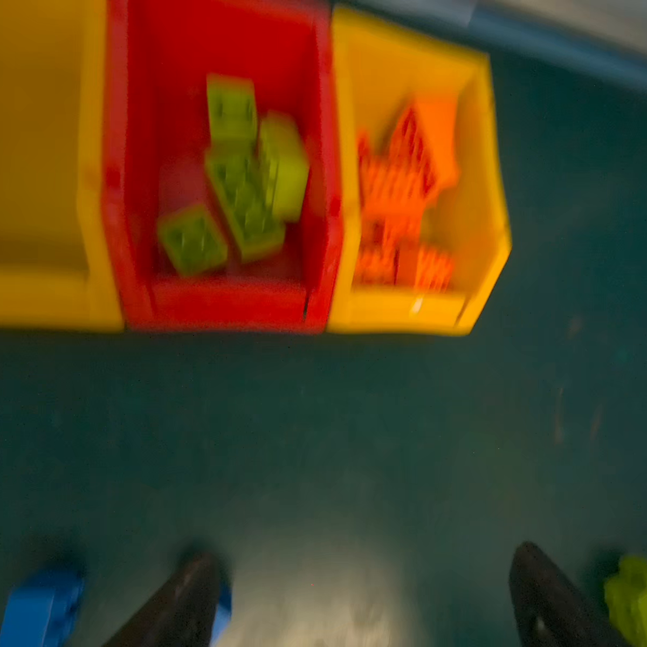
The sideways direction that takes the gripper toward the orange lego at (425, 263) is right.
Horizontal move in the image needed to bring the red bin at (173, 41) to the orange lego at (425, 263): right.
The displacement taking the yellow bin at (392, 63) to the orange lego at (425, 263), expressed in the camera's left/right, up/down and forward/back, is 26 mm to the right, 131 mm down and 14 mm forward.
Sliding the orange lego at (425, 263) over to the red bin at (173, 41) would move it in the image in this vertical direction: up.
